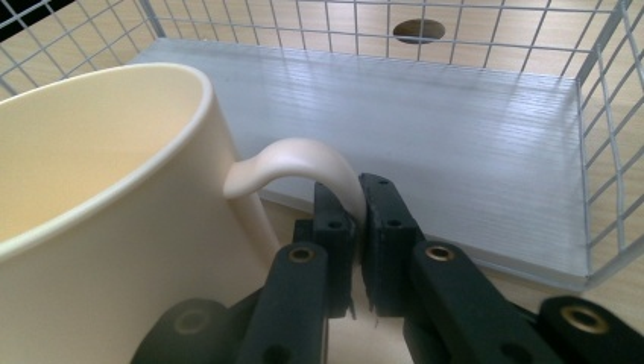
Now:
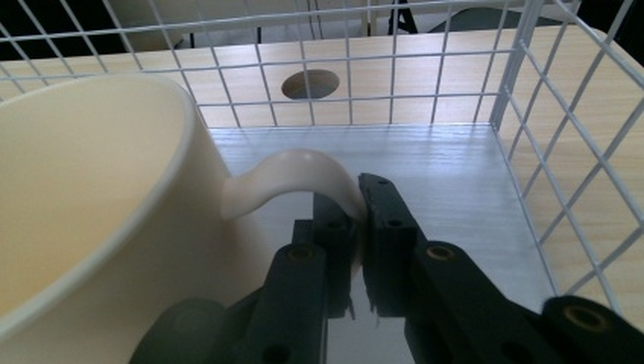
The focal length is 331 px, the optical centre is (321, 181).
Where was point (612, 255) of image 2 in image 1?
[627, 162]
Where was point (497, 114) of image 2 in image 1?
[584, 70]
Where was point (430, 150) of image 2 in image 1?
[514, 92]
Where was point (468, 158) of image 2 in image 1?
[546, 102]
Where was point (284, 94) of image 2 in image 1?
[395, 35]
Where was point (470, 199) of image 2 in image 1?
[536, 131]
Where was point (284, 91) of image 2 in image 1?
[395, 34]
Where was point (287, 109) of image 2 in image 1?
[397, 47]
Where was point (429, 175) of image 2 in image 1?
[507, 109]
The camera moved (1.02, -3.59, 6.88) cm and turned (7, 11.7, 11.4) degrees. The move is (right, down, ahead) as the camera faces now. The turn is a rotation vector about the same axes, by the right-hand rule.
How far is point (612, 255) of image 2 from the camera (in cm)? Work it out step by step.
Match in image 1: (627, 162)
Lens distortion: small
Without the rotation = (627, 162) rotated by (-7, -11.7, -11.4) degrees = (514, 157)
Disparity in x = 514 - 612 = -98 px
Pixels from centre = 514 - 321 = 193 px
Depth = (focal length * move right - pixels from centre * move ahead) / disparity = (331 * 1.02 - 193 * 6.88) / (-98) = (337.62 - 1327.84) / (-98) = -990.22 / (-98) = 10.1 cm
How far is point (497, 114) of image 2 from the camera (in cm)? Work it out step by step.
Match in image 1: (584, 70)
Lens distortion: small
Without the rotation = (584, 70) rotated by (-7, -11.7, -11.4) degrees = (463, 88)
Disparity in x = 463 - 497 = -34 px
Pixels from centre = 463 - 321 = 142 px
Depth = (focal length * move right - pixels from centre * move ahead) / disparity = (331 * 1.02 - 142 * 6.88) / (-34) = (337.62 - 976.96) / (-34) = -639.34 / (-34) = 18.8 cm
